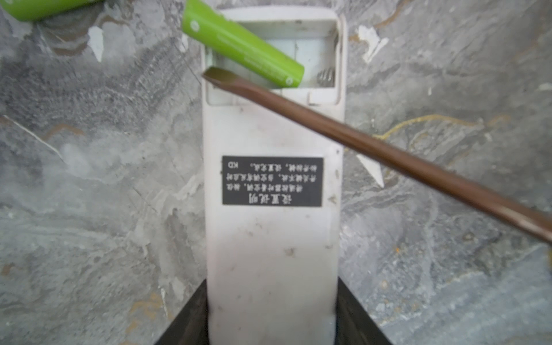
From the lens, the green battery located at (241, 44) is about 6.6 cm away.
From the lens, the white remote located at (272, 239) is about 7.2 cm away.
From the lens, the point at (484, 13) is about 8.1 cm away.
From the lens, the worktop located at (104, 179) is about 9.1 cm away.
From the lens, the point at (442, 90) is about 8.5 cm away.
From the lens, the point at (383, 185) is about 9.1 cm away.
